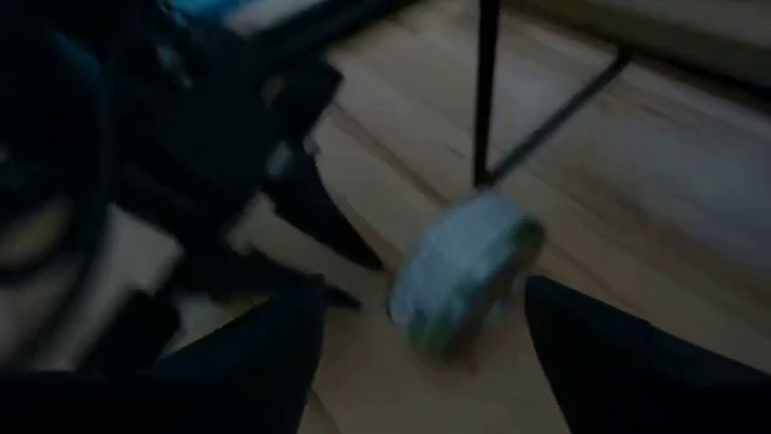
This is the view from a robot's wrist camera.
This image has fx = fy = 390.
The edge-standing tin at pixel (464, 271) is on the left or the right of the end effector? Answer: right
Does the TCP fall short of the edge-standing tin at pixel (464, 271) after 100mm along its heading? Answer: nope
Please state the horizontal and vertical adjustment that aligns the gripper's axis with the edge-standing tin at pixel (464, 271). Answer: 24mm right, then 29mm down
